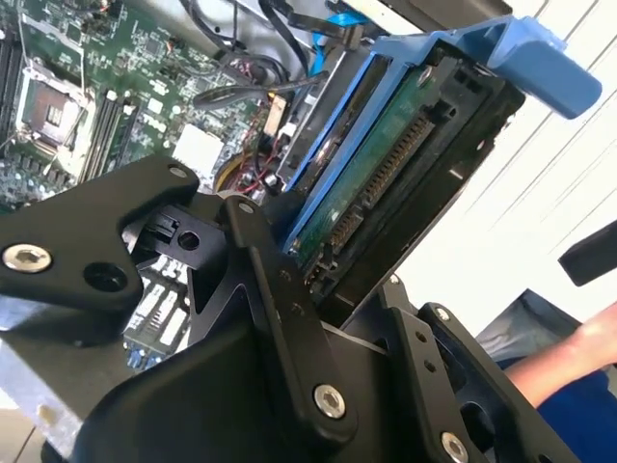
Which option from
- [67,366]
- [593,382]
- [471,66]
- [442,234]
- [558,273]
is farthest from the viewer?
[593,382]

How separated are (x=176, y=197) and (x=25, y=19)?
1.365 feet

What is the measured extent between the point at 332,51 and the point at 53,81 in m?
0.309

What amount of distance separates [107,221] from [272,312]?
1.48 inches

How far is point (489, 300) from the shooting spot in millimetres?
523

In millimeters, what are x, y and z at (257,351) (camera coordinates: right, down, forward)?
(-10, 22, 72)

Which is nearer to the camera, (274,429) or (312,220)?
(274,429)

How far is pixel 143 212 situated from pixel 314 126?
0.238 meters

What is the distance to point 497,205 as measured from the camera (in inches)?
18.02

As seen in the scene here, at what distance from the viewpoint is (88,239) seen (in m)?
0.069

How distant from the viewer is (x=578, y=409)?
0.716 meters

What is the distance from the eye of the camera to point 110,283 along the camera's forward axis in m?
0.067

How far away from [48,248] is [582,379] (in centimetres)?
96.8

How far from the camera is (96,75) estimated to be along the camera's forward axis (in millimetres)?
395

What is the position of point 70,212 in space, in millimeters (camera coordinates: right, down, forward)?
(-46, -4, 73)

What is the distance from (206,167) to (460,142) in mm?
377

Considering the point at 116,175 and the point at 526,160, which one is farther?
the point at 526,160

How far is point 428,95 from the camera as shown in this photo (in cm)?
9.1

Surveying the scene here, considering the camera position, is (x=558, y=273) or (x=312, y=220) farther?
(x=558, y=273)

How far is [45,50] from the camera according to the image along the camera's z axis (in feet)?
1.269

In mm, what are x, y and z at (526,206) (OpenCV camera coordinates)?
(263, -34, 456)

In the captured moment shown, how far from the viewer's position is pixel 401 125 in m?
0.097

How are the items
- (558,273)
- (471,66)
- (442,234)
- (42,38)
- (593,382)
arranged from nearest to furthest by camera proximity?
(471,66), (42,38), (442,234), (558,273), (593,382)
